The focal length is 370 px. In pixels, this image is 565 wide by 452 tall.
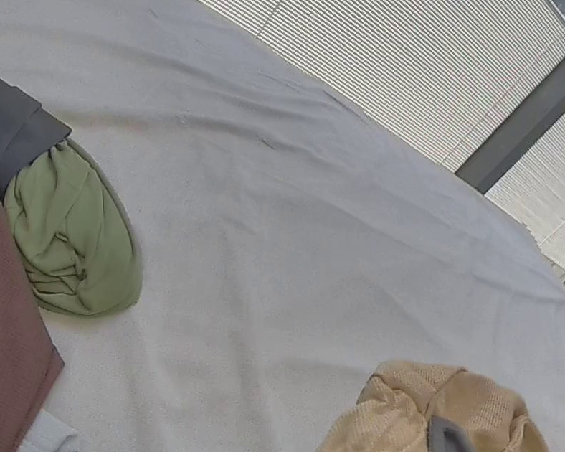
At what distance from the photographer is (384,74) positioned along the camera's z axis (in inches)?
46.83

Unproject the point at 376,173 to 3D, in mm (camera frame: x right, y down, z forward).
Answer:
(198, -114, 784)

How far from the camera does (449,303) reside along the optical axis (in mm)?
545

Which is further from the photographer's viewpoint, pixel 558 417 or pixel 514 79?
pixel 514 79

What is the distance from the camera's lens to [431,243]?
2.240 ft

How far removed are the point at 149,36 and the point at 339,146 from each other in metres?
0.42

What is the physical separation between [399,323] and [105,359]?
1.087 ft

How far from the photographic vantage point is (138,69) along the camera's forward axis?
534 mm

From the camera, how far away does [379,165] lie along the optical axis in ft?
2.79

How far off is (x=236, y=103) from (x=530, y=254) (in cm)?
111.0

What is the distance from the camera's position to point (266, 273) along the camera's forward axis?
394 millimetres

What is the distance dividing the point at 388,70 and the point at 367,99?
4.95 inches

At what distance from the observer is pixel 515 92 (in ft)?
3.93

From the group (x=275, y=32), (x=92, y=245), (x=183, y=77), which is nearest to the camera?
(x=92, y=245)

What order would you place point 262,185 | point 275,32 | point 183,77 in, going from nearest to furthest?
point 262,185 → point 183,77 → point 275,32

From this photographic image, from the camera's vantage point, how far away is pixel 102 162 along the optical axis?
14.83 inches

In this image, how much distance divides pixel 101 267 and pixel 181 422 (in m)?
0.12

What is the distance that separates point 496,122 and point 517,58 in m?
0.27

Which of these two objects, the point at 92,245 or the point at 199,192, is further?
the point at 199,192

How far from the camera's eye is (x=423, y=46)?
112.0 centimetres

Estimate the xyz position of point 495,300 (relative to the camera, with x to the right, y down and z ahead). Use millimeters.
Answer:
(422, 156, 655)

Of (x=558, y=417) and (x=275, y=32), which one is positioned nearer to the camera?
(x=558, y=417)

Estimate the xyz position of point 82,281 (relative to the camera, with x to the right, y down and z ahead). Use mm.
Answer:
(-146, 38, 268)
